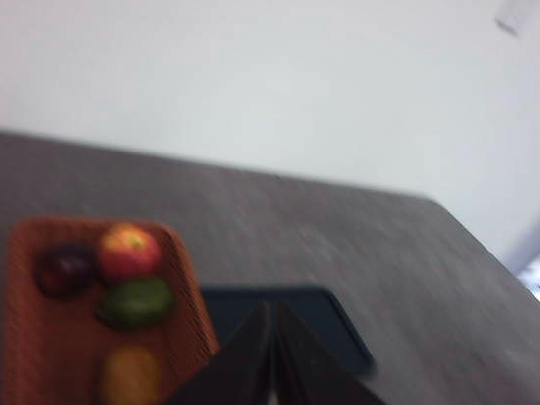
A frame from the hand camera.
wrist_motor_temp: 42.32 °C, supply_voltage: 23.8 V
- Of the point at (486,219) and the point at (362,270), which lies nearer to the camera?
- the point at (362,270)
- From the camera's point of view, is the golden oval fruit located at (129,382) or the point at (366,295) farther away?
- the point at (366,295)
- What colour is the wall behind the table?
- The wall is a pale grey or off-white.
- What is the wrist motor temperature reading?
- The wrist motor temperature reads 42.32 °C.
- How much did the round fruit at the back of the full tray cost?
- Can't tell from the photo.
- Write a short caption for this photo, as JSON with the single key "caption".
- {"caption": "A tray of fruit-like items beside a second tray on a table"}
